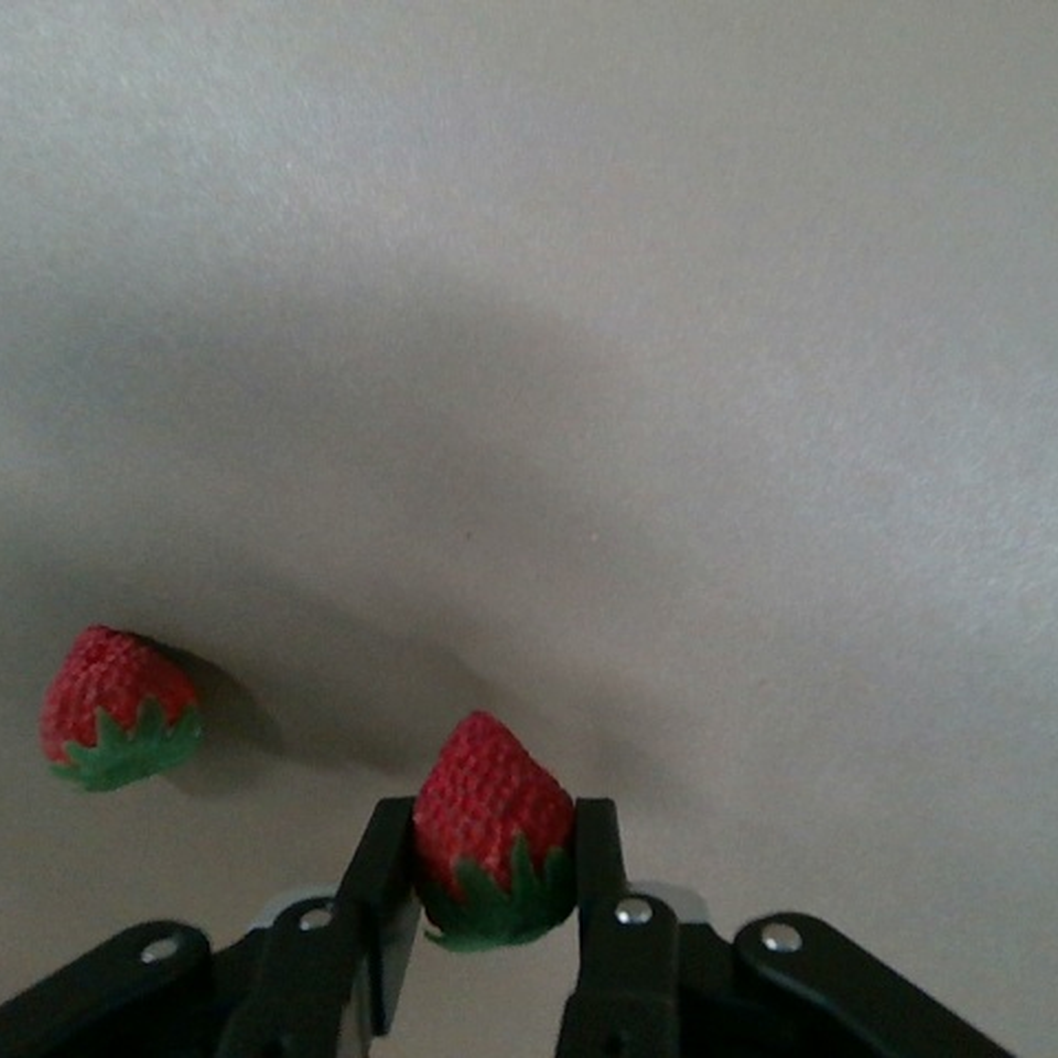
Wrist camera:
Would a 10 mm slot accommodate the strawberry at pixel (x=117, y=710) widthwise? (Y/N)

N

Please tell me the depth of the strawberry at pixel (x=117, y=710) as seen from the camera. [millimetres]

172

